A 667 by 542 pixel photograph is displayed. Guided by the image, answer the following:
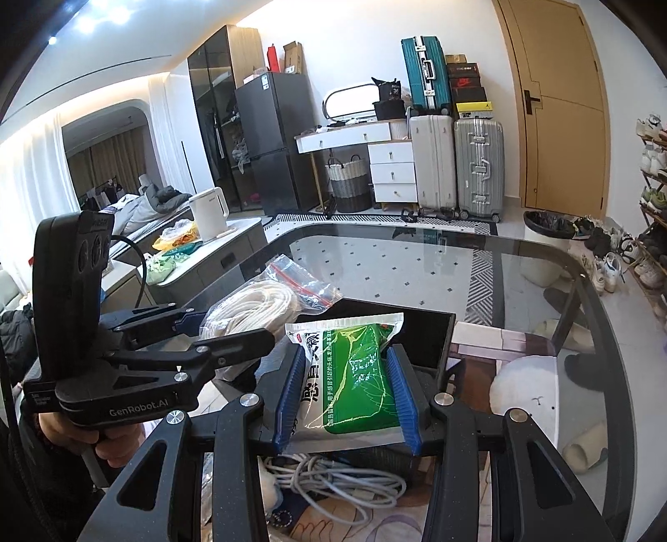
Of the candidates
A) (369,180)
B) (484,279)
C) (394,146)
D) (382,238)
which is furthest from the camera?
(369,180)

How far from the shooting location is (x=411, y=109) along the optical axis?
1435 mm

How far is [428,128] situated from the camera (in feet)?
4.64

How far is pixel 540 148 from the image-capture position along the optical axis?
4.617 feet

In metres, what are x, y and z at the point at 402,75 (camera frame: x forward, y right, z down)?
(1.415, 0.434, -1.630)

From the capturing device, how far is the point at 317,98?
1977 mm

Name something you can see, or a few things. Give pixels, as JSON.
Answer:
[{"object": "grey cable coil", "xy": [341, 484]}]

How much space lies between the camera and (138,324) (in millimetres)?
138

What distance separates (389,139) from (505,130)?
100.9 centimetres

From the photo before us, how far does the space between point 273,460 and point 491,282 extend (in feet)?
1.19

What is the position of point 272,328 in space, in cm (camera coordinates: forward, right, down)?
(16.1, -4.8, 2.6)

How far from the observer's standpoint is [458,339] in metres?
0.26

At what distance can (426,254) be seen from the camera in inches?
17.78

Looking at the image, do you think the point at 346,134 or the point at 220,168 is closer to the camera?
the point at 346,134

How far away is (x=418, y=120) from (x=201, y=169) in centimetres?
263.3

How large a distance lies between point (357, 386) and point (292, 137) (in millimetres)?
2375

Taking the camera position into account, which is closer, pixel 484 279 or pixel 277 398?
pixel 277 398

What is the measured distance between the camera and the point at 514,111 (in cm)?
134.0
